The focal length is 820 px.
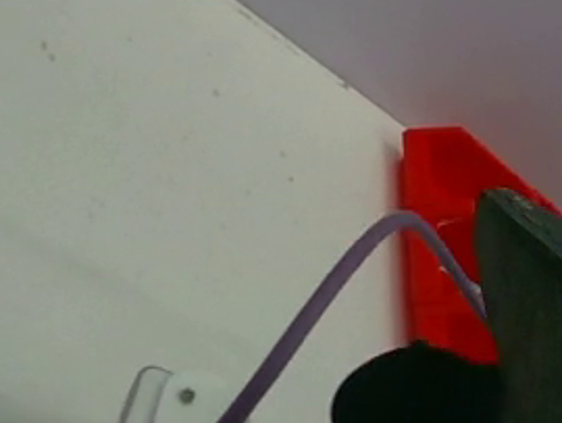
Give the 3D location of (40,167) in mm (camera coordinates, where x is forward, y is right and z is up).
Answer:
(561, -167, 31)

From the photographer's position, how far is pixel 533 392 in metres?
0.124

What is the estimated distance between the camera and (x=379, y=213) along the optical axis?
86.3cm

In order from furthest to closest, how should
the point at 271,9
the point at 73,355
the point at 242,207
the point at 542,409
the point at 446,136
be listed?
the point at 446,136
the point at 271,9
the point at 242,207
the point at 73,355
the point at 542,409

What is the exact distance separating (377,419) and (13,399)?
26.2 cm

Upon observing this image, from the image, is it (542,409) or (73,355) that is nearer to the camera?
(542,409)

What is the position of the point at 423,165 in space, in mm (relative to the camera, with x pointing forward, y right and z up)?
(901, 157, 52)

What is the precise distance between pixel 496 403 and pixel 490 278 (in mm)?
147

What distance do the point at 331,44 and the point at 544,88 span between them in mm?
259

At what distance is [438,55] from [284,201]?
0.292m

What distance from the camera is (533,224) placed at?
122mm

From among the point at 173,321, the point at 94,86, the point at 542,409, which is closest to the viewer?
the point at 542,409

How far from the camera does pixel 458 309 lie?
770mm

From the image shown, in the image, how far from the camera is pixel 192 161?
68.2 centimetres

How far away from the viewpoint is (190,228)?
25.35 inches

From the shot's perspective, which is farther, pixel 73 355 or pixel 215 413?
pixel 73 355

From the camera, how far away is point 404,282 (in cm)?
83.3

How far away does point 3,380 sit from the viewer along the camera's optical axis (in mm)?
472

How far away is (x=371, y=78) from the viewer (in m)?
0.940

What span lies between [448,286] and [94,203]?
367 mm

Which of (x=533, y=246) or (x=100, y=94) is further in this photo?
(x=100, y=94)

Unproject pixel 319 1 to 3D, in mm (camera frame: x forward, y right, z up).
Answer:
(856, 41, 226)

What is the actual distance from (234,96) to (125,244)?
0.237 meters
